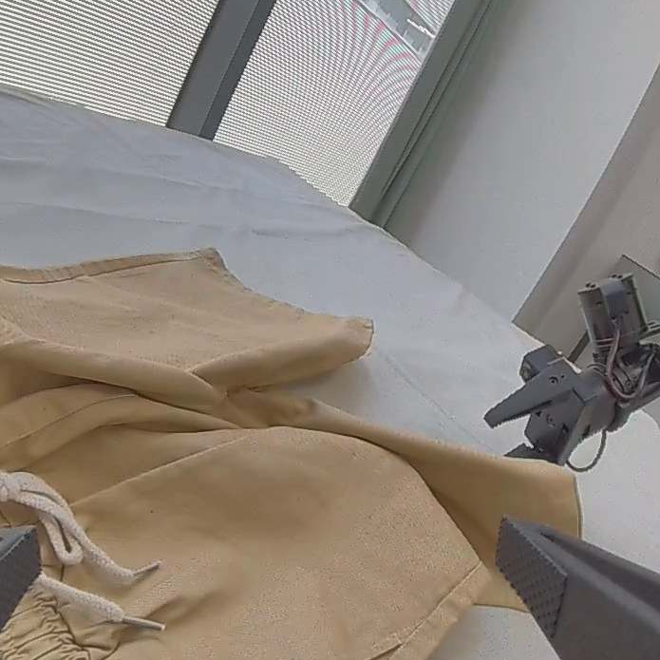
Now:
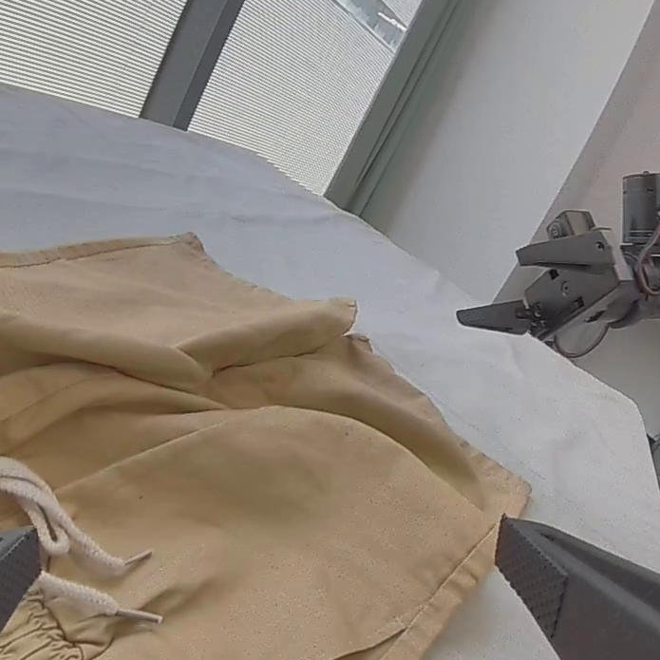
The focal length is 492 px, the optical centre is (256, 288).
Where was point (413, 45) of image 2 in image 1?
[442, 52]
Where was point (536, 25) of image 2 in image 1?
[563, 35]
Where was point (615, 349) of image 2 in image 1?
hidden
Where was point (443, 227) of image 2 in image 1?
[468, 238]
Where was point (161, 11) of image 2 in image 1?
[188, 22]
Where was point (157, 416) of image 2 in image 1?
[170, 435]
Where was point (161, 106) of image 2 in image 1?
[189, 114]
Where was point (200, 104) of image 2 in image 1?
[227, 112]
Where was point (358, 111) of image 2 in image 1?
[384, 121]
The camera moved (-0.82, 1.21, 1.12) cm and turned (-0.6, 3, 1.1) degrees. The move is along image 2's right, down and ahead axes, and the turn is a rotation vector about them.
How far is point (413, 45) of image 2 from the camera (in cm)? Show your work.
In image 1: (442, 52)
Lens distortion: too large to triangulate
Depth ≈ 193.9 cm
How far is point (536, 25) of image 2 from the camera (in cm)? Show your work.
In image 1: (563, 35)
Lens distortion: too large to triangulate
Depth ≈ 176.6 cm
